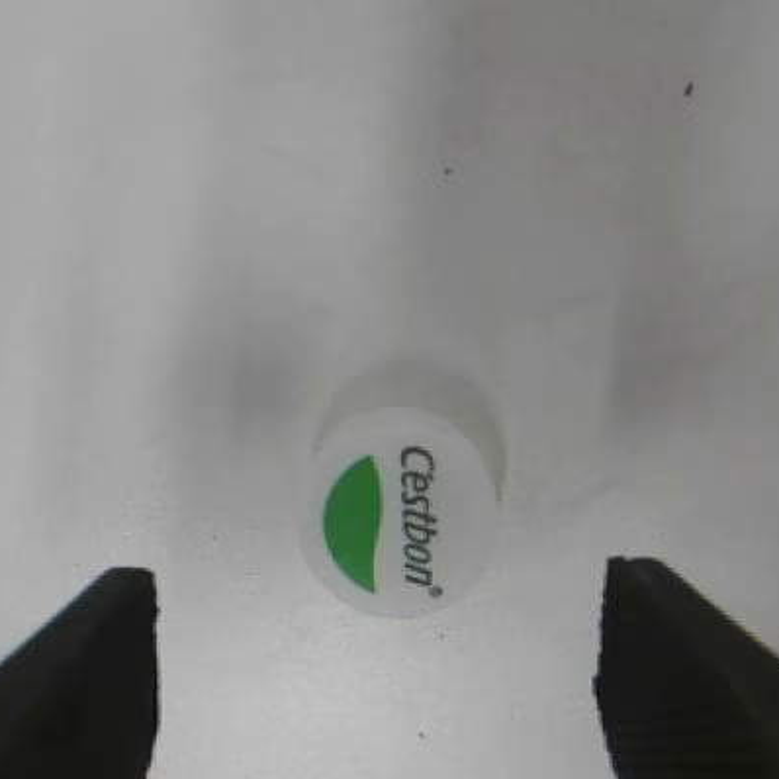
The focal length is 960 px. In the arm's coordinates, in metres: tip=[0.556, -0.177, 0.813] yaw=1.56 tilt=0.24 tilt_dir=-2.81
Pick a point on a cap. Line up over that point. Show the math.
Cap: at (402, 509)
Where the gripper would land: (390, 576)
Error right in the picture ~ 0.002 m
Error up in the picture ~ 0.010 m
Picture right, in the arm's axes = (cos(yaw), sin(yaw)) = (cos(1.56), sin(1.56)) = (0.011, 1.000)
Picture up, in the arm's axes = (-sin(yaw), cos(yaw)) = (-1.000, 0.011)
Move = error right * picture right + error up * picture up = 0.002 * (0.011, 1.000) + 0.010 * (-1.000, 0.011) = (-0.010, 0.002) m
New position = tip + move = (0.556, -0.177) + (-0.010, 0.002) = (0.546, -0.175) m
Length of the move = sqrt((-0.010)**2 + 0.002**2) = 0.010 m
Lined up already (within 0.02 m)? 0.010 < 0.02, so yes
